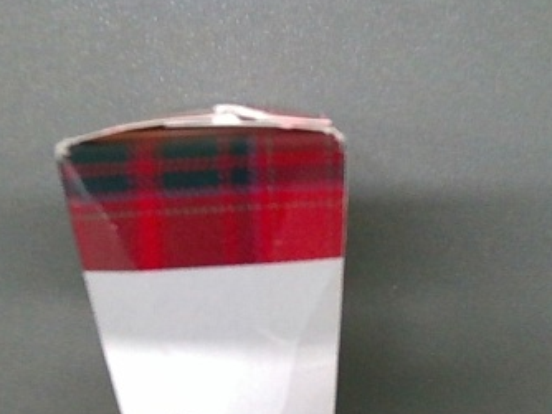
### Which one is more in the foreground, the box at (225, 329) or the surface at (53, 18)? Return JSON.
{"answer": "box at (225, 329)"}

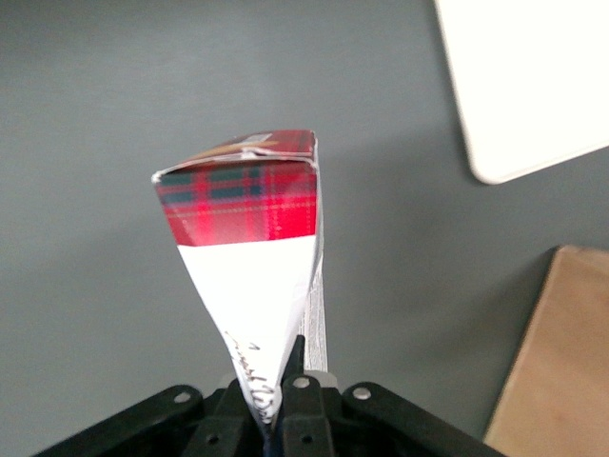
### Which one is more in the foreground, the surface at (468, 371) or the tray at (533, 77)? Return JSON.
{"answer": "tray at (533, 77)"}

